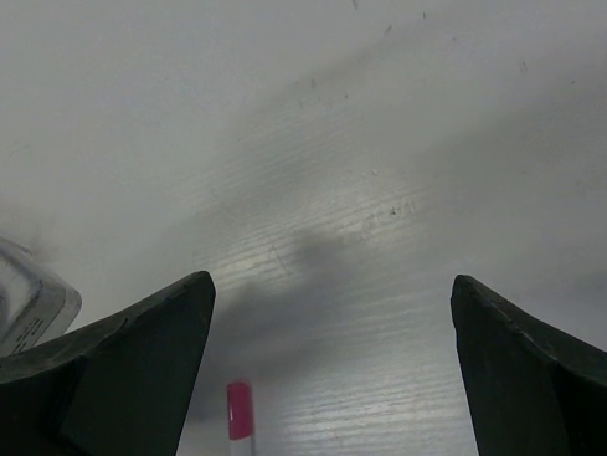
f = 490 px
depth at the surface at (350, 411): 0.265 m
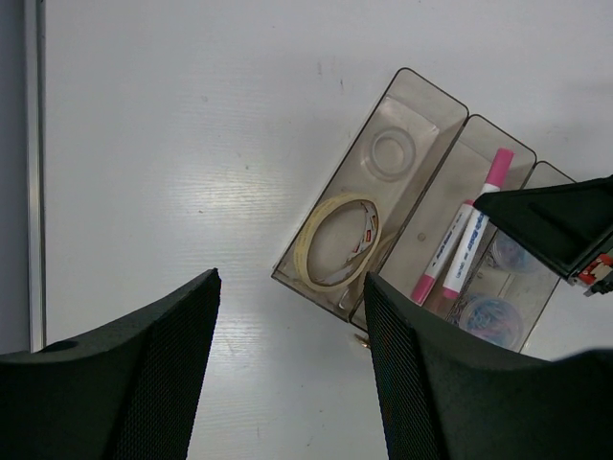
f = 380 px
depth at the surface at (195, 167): 0.378 m
